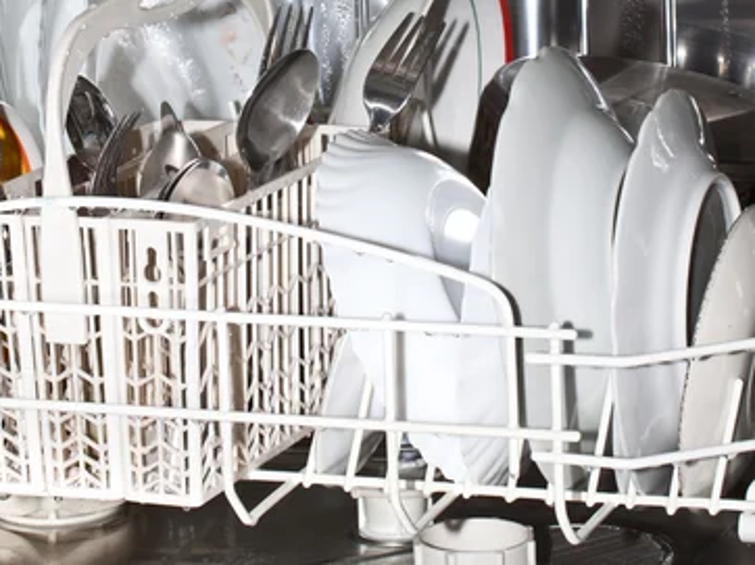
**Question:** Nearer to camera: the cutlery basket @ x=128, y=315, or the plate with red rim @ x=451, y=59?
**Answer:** The cutlery basket

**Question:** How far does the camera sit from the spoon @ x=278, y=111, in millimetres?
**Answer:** About 1458 millimetres

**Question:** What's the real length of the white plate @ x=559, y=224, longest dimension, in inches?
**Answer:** About 8.1 inches

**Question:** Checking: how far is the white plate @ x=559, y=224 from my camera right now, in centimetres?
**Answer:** About 135.2 centimetres

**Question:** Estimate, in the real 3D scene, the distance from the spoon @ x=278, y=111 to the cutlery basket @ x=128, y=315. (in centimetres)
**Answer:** About 18.8 centimetres

